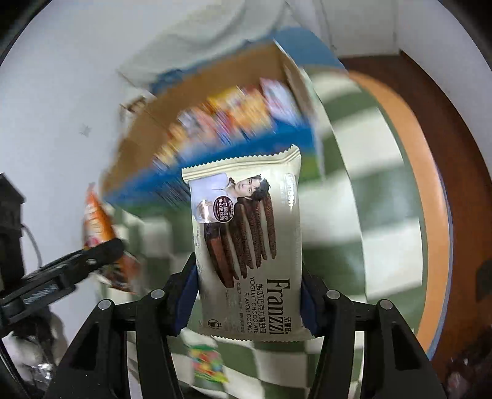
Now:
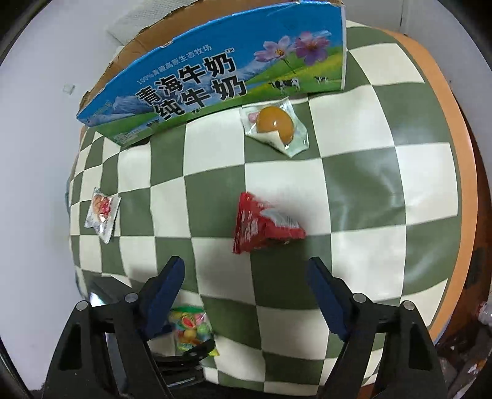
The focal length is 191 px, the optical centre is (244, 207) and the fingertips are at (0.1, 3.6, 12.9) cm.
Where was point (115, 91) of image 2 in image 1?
[131, 188]
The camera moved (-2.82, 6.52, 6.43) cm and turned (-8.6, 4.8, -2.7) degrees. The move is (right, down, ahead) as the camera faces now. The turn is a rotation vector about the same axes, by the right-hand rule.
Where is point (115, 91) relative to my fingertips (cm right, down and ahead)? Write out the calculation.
Same point in image 1: (131, 188)
Lens distortion: too large to triangulate
Depth by eye ≈ 14.9 cm
Right of the camera ≈ -14.8 cm
Down from the camera ≈ -13.3 cm
Offset = (right, down, depth) - fingertips = (-14.8, -13.3, 14.9) - (0.1, 3.6, 12.9) = (-14.9, -16.9, 2.0) cm
Between the fingers? no
